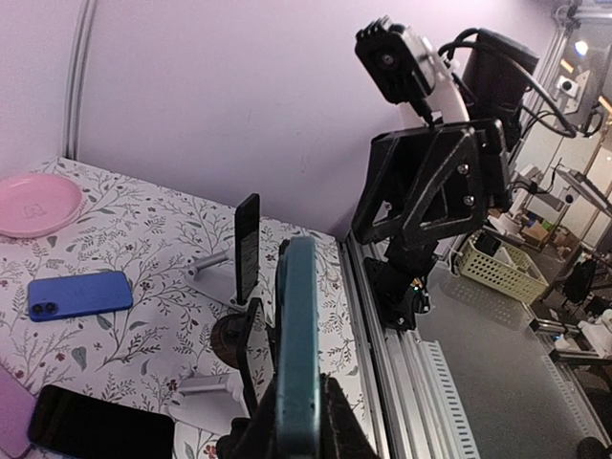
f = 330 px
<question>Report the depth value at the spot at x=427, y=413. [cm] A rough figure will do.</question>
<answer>38 centimetres</answer>
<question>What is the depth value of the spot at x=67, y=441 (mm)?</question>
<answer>201 millimetres</answer>
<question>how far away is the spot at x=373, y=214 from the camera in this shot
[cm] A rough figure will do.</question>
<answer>18 centimetres</answer>
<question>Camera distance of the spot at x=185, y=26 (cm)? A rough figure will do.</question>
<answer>55 centimetres</answer>
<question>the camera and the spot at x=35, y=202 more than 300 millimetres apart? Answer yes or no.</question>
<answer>Yes</answer>
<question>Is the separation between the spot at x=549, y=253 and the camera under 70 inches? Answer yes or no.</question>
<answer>No</answer>
